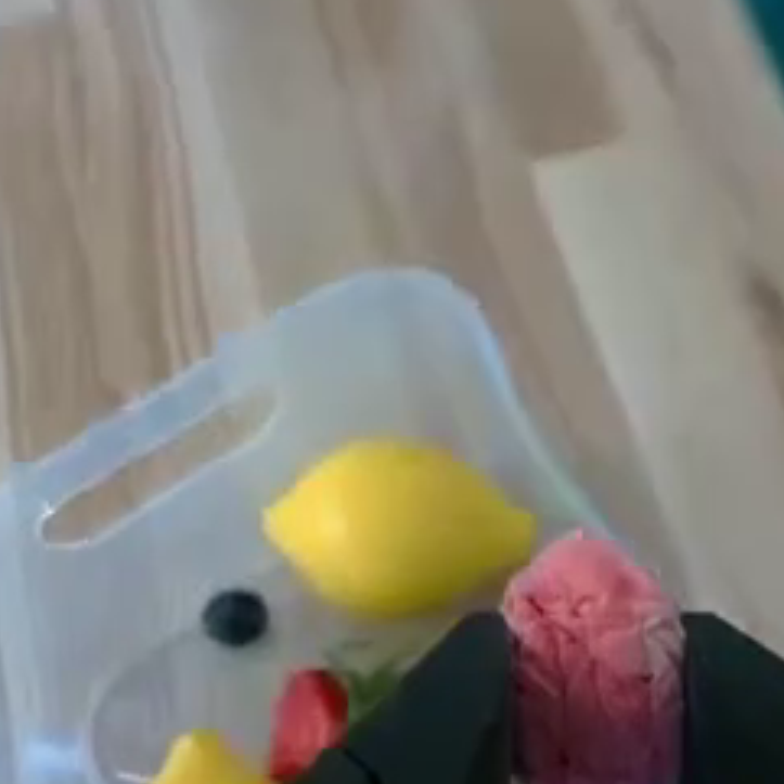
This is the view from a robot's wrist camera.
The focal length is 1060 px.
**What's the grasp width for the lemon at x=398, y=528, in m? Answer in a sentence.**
The physical width of the lemon at x=398, y=528 comes out to 0.044 m.

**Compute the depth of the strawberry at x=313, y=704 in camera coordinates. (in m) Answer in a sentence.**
Looking through the camera, the strawberry at x=313, y=704 is about 0.229 m away.

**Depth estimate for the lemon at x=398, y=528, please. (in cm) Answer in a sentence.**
Along the camera's viewing axis, the lemon at x=398, y=528 is 23.6 cm out.

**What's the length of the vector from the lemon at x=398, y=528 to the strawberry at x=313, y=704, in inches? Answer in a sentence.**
The 3D distance between the lemon at x=398, y=528 and the strawberry at x=313, y=704 comes to 1.7 in.

